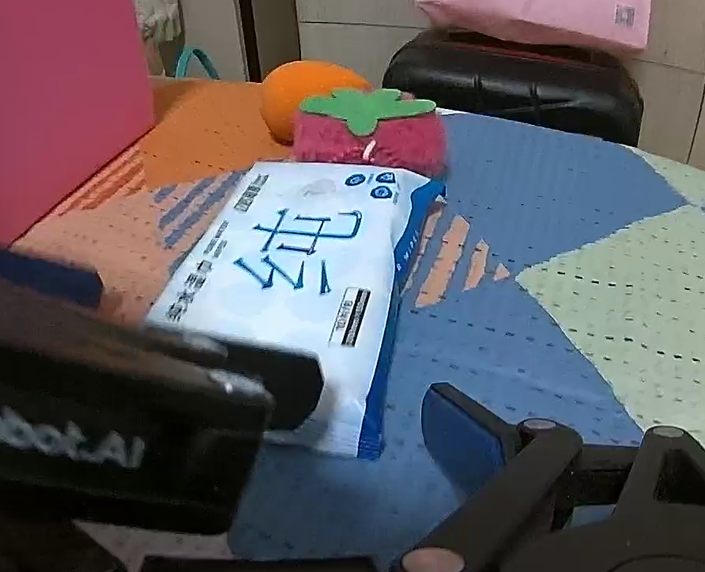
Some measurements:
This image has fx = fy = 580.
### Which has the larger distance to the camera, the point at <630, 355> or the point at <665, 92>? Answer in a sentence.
The point at <665, 92>, it's more distant.

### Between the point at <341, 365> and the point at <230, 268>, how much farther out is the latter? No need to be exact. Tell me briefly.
About 3 cm.

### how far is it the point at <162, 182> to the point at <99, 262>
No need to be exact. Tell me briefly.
6 cm or so.

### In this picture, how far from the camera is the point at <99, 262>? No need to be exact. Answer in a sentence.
I'd estimate 22 cm.

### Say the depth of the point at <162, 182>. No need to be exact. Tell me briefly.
Approximately 27 cm.

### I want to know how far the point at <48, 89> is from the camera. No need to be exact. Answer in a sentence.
The camera is 23 cm from the point at <48, 89>.

